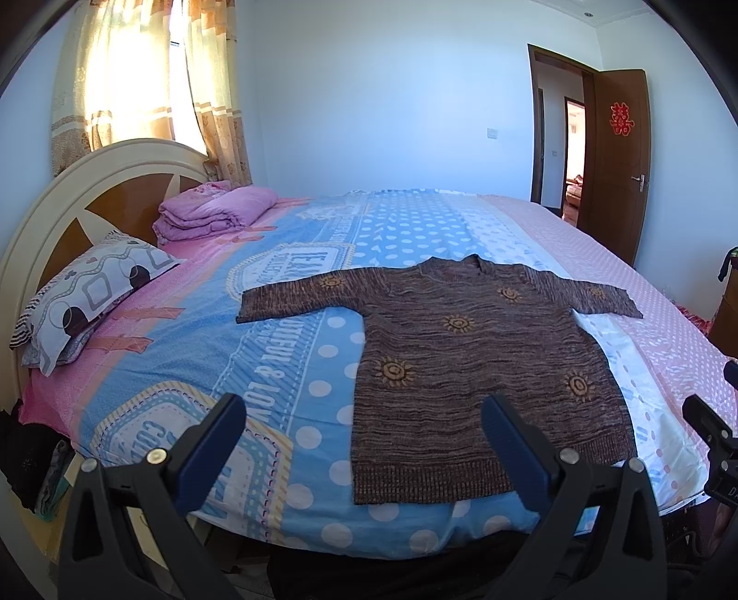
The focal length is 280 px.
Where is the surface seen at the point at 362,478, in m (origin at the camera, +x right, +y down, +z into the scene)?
(0.002, 0.182, 0.277)

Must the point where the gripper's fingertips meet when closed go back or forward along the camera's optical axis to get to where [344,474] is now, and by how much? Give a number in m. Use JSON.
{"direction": "forward", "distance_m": 0.148}

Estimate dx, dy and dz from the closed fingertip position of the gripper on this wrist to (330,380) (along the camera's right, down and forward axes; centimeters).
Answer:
(-4.1, 5.4, 24.6)

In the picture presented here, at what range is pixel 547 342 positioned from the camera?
0.412 metres

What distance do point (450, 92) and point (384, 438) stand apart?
260.1cm

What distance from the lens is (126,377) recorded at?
356 mm

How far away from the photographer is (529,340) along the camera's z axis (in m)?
0.419

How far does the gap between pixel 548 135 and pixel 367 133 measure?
2990 millimetres

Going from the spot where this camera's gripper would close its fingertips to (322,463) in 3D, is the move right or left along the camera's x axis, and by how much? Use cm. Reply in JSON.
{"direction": "left", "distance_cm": 4.3}

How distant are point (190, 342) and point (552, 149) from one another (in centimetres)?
472.0

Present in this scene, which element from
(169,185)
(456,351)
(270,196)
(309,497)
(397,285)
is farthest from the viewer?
(270,196)

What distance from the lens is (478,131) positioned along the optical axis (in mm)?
1923

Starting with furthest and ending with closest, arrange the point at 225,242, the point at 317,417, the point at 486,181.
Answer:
the point at 486,181, the point at 225,242, the point at 317,417

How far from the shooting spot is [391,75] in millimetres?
1723

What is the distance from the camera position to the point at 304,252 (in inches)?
30.00

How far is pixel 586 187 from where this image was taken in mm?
2059

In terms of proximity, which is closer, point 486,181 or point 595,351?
point 595,351

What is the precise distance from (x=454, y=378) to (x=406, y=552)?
0.792ft

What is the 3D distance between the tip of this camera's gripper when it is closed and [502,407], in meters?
0.066

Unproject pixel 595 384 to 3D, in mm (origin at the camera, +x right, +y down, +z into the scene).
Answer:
(371, 109, 322)

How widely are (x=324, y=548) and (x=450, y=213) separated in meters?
1.143

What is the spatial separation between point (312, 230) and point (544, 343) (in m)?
0.785

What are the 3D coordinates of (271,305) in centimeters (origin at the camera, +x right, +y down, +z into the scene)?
(-17.5, -1.9, 53.8)

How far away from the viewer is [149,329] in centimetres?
47.5

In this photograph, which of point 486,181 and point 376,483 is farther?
point 486,181

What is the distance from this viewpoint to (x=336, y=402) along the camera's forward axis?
0.351m

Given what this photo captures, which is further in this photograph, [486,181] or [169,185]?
[486,181]
